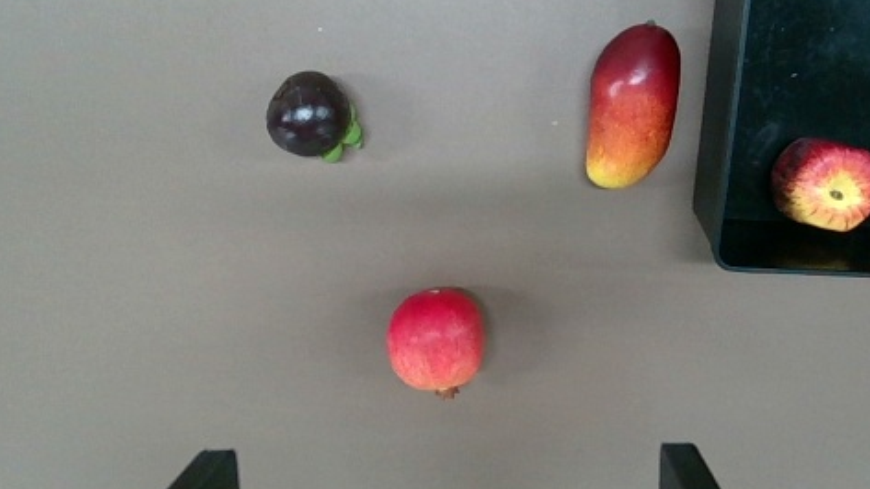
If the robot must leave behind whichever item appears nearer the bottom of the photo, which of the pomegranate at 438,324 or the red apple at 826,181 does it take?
the red apple
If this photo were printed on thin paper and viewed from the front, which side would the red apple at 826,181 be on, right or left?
right
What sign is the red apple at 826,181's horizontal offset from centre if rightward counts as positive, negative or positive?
positive
